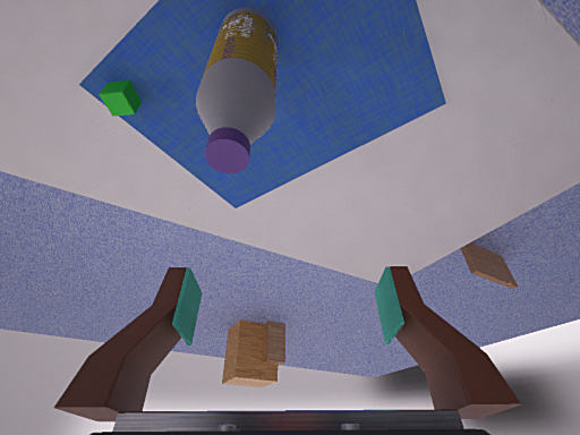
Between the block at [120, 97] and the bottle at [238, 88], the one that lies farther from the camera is the block.
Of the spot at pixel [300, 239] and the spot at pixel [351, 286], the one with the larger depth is the spot at pixel [351, 286].
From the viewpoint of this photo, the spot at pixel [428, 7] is 30.9 cm away.
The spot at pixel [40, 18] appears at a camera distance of 31.3 cm.
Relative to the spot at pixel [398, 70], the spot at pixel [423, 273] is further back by 215.0 cm.
